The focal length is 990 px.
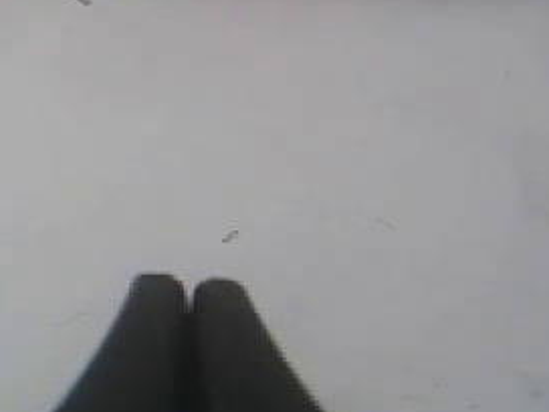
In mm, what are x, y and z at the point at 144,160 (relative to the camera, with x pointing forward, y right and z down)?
(399, -52, -18)

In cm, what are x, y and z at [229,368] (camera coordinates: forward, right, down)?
(9.3, -0.4, 1.5)

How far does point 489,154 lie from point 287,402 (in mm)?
350

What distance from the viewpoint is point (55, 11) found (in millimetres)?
482

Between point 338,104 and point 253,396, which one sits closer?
point 253,396

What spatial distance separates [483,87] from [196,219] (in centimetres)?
15.8

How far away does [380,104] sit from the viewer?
43.4 cm

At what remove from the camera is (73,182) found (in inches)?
15.25

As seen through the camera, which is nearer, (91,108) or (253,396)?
(253,396)

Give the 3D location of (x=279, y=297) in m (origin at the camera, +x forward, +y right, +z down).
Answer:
(0.098, 0.000, 0.009)

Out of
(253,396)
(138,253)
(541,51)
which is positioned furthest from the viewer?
(541,51)

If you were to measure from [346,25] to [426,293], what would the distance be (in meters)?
0.177

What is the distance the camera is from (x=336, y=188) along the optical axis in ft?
1.297

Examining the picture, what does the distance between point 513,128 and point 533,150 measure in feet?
0.052

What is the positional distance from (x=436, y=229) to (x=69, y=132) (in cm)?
15.3

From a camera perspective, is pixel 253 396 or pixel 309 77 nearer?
pixel 253 396

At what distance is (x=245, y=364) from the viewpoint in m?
0.087

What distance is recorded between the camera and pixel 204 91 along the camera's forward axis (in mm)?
439

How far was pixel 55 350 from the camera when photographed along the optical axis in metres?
0.329

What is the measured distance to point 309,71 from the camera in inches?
18.02

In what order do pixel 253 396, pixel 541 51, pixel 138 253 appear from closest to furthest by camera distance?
pixel 253 396, pixel 138 253, pixel 541 51

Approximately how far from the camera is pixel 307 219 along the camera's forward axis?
1.254ft
